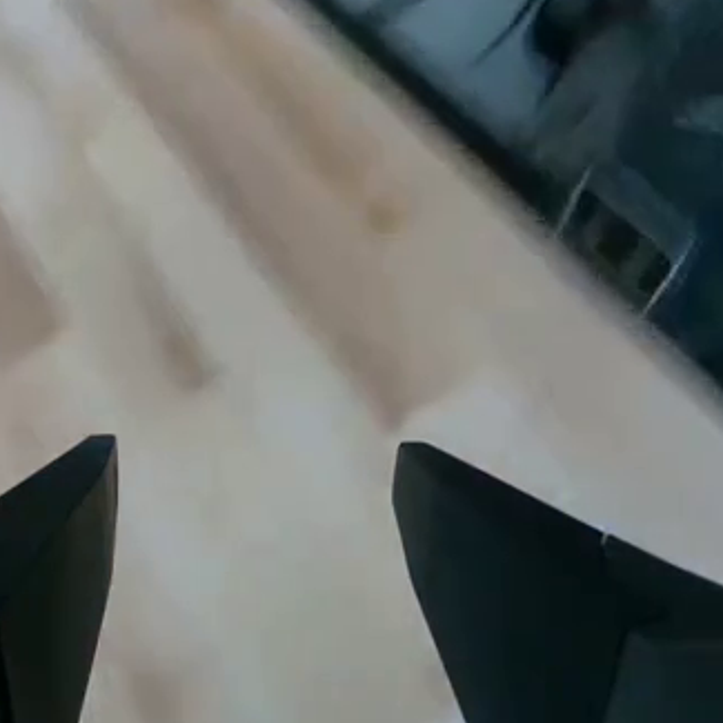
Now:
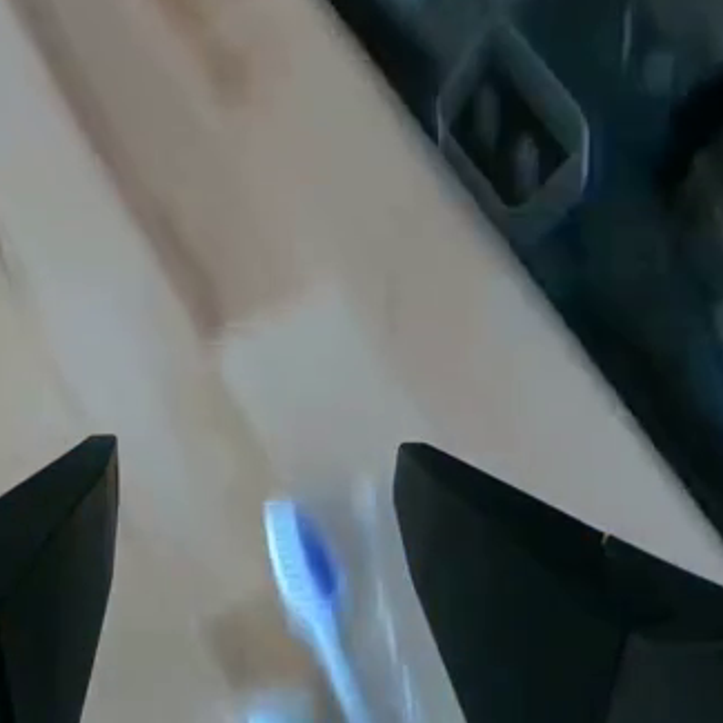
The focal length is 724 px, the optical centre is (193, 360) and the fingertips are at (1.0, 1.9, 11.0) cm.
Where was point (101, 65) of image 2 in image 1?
[280, 228]
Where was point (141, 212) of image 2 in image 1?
[323, 334]
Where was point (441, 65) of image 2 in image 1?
[565, 190]
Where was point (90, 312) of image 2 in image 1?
[292, 416]
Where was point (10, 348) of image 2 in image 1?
[234, 447]
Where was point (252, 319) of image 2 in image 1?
[427, 409]
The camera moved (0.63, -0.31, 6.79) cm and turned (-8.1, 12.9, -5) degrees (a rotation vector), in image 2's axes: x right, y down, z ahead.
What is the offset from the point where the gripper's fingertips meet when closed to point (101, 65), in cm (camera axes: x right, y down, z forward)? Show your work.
In image 1: (280, 228)
Lens distortion: small
Corrected for the turn = (280, 228) rotated by (8.1, -12.9, 5) degrees = (133, 120)
Parallax in y = 120 - 65 = 55 px
Pixels from centre = 120 - 360 = -240 px
Depth = (focal length * move down - pixels from centre * move ahead) / parallax = (724 * (-0.31) - (-240) * 6.79) / 55 = (-224.44 - (-1629.6)) / 55 = 1405.16 / 55 = 25.5 cm
Right of the camera = (x - centre x) * depth / focal length = (101 - 193) * 25.5 / 724 = -3.2 cm
Down from the camera = (y - centre y) * depth / focal length = (65 - 360) * 25.5 / 724 = -10.4 cm
From the fingertips = (right, down, depth) - fingertips = (-3.2, -10.4, 25.5) - (1.0, 1.9, 11.0) = (-4.2, -12.3, 14.5) cm
Between the fingers? no
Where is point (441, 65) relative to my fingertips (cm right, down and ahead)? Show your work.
In image 1: (565, 190)
Lens distortion: small
Corrected for the turn = (565, 190) rotated by (8.1, -12.9, 5) degrees = (404, 123)
Parallax in y = 123 - 65 = 58 px
Pixels from centre = 123 - 360 = -237 px
Depth = (focal length * move down - pixels from centre * move ahead) / parallax = (724 * (-0.31) - (-237) * 6.79) / 58 = (-224.44 - (-1609.23)) / 58 = 1384.79 / 58 = 23.9 cm
Right of the camera = (x - centre x) * depth / focal length = (441 - 193) * 23.9 / 724 = 8.2 cm
Down from the camera = (y - centre y) * depth / focal length = (65 - 360) * 23.9 / 724 = -9.7 cm
From the fingertips = (right, down, depth) - fingertips = (8.2, -9.7, 23.9) - (1.0, 1.9, 11.0) = (7.2, -11.6, 12.9) cm
Between the fingers? no
